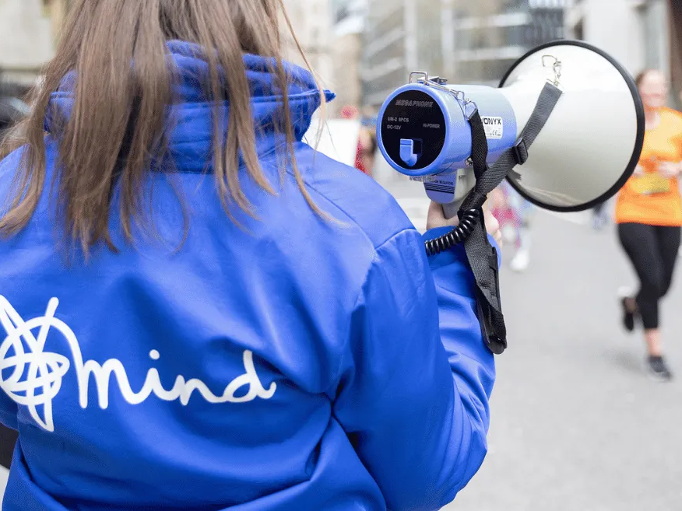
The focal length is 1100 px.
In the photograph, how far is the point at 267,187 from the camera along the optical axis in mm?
1285

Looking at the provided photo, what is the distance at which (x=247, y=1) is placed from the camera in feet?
4.40

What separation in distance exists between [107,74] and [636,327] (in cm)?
685

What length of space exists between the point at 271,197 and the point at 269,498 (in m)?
0.36

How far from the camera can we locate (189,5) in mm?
1309

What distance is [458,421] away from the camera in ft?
4.82

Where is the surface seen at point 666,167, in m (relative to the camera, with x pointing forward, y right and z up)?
(6.27, 1.83, 0.50)

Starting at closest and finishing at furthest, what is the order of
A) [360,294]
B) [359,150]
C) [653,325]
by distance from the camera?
[360,294] → [359,150] → [653,325]

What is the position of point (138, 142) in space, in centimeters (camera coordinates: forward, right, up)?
(127, -23, 13)

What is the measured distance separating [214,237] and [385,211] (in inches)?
8.2

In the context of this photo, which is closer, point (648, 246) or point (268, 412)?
point (268, 412)

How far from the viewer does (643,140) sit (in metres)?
1.72

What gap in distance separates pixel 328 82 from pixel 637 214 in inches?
194

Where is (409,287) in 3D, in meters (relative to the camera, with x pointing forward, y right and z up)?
(1.31, 0.08, -0.04)

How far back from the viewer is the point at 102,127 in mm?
1270

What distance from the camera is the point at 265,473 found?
4.34ft

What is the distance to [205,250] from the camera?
1282 mm

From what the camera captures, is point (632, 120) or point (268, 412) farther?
point (632, 120)

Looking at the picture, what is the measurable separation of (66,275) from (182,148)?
21 centimetres

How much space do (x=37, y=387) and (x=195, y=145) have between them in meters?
0.35

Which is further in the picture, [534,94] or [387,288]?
[534,94]

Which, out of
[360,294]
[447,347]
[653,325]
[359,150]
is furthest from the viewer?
[653,325]

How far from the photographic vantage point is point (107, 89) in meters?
1.27
